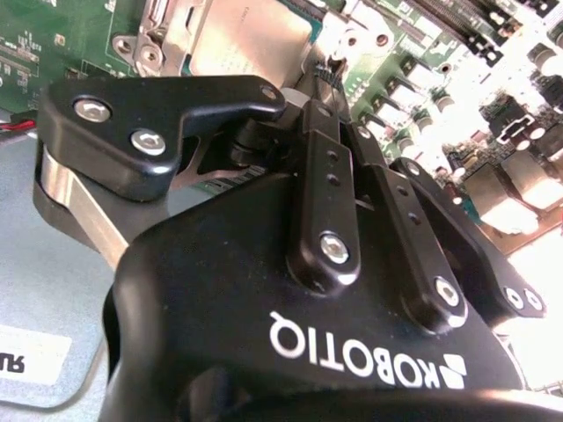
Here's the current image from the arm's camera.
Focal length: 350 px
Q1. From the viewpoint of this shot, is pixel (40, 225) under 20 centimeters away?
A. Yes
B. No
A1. A. Yes

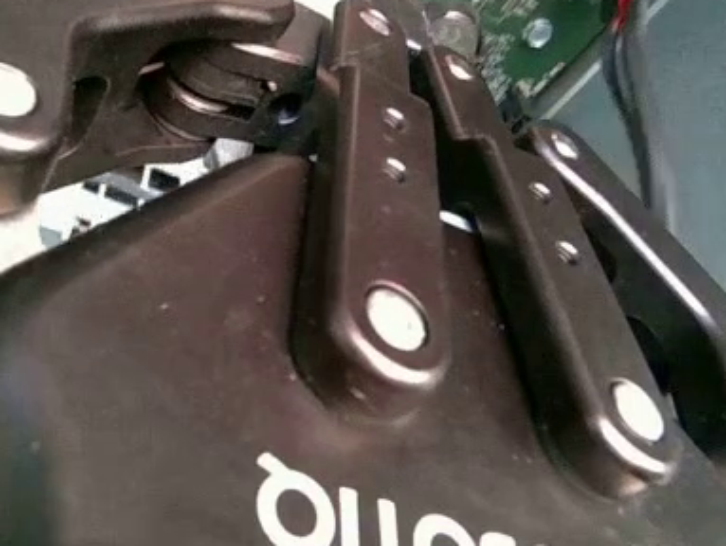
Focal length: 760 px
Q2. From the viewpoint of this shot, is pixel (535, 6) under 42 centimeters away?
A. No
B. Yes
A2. B. Yes

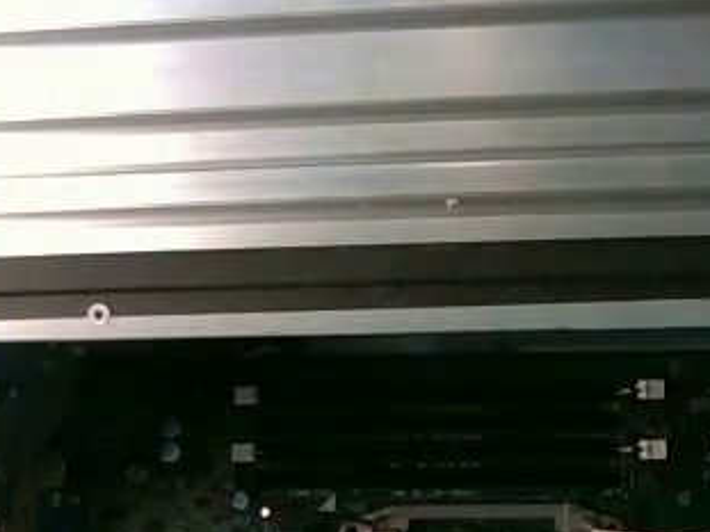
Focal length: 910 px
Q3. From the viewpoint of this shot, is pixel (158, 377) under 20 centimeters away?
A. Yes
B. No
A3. B. No

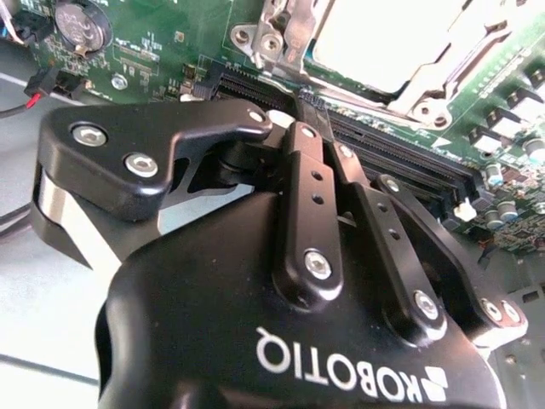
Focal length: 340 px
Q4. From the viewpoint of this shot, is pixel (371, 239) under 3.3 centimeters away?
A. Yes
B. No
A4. B. No

